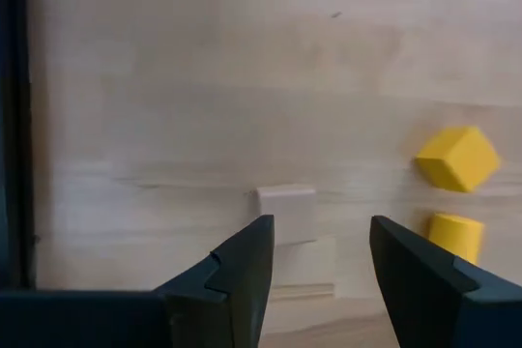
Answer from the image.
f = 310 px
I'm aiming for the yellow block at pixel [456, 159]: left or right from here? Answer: right
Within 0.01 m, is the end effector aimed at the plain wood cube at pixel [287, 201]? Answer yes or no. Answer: no
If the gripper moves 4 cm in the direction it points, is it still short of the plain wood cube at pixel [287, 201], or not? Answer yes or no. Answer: yes
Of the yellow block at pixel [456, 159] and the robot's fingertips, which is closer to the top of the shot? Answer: the yellow block at pixel [456, 159]
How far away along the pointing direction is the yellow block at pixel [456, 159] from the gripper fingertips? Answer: 0.08 m
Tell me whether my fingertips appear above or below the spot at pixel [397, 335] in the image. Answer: above
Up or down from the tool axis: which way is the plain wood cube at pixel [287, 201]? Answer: down
